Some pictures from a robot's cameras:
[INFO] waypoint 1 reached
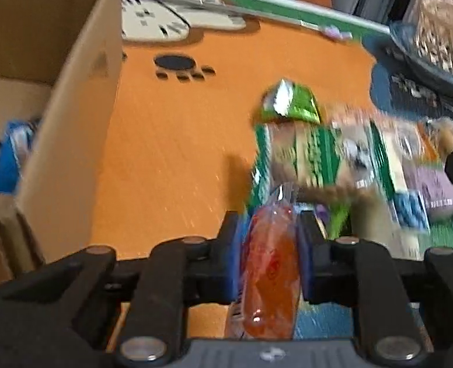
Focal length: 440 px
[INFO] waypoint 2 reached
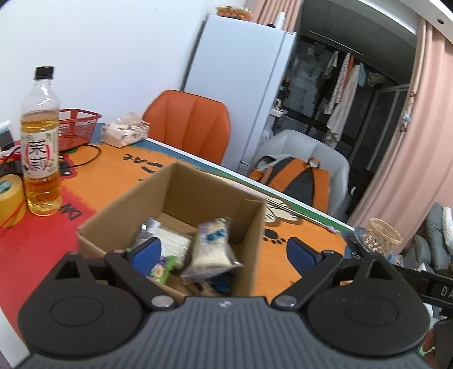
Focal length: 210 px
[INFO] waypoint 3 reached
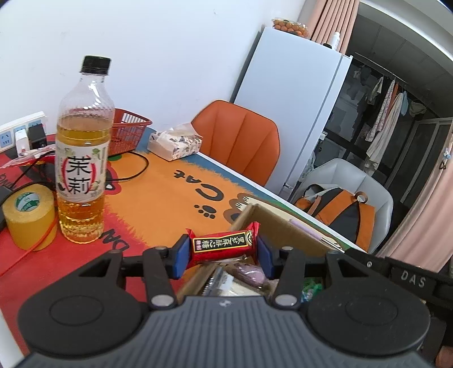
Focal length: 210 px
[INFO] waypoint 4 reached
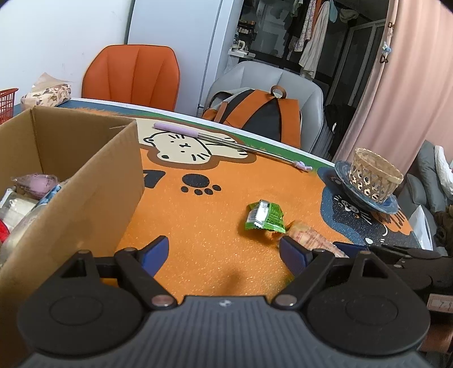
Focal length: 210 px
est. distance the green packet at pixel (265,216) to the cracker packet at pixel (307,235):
52 millimetres.
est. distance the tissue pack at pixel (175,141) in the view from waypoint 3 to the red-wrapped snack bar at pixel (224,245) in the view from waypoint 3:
445 millimetres.
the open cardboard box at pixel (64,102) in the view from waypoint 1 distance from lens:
149 millimetres.
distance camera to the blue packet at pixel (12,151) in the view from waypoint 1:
216 millimetres.
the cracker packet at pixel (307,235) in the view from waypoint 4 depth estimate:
210 millimetres.
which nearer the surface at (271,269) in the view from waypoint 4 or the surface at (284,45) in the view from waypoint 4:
The surface at (271,269) in the view from waypoint 4.
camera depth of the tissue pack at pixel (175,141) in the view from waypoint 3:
533 millimetres.
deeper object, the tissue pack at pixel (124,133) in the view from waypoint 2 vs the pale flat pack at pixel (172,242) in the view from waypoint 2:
The tissue pack.
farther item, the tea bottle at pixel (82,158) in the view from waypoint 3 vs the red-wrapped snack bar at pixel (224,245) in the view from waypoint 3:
The tea bottle.
